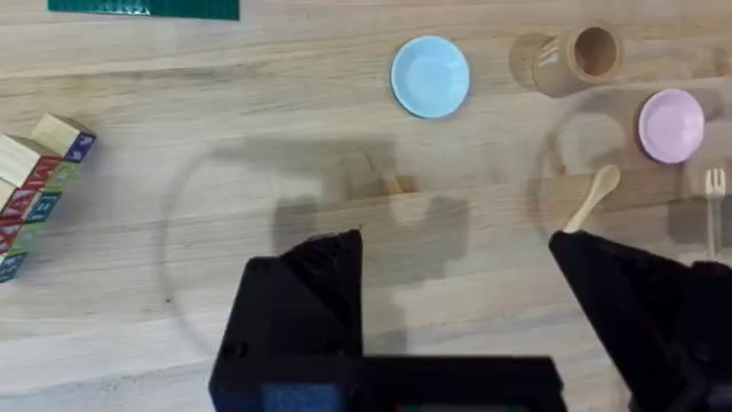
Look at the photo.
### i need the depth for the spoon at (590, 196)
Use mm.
About 447 mm

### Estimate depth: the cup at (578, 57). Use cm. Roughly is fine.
About 42 cm

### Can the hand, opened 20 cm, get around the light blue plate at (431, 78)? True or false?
True

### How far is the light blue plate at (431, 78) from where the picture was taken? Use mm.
About 416 mm

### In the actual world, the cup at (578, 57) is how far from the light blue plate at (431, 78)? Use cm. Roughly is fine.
About 15 cm

